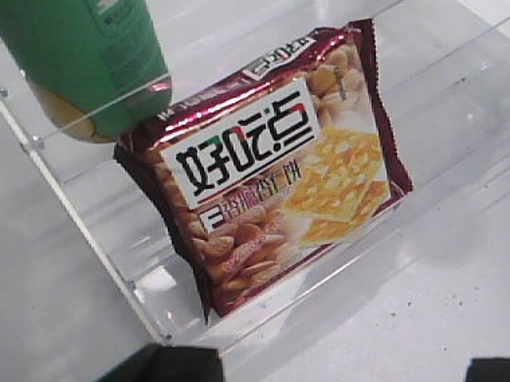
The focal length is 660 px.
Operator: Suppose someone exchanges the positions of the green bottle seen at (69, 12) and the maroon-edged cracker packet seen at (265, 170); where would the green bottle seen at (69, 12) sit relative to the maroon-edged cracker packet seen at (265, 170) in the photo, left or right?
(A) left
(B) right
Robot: B
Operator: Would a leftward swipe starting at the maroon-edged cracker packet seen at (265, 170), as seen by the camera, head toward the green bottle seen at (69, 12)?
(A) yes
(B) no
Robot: A
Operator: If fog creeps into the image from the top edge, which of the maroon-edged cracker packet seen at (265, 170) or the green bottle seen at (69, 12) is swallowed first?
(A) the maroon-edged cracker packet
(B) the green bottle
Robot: B
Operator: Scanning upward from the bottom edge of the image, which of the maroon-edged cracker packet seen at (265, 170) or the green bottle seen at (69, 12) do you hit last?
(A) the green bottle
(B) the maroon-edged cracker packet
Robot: A
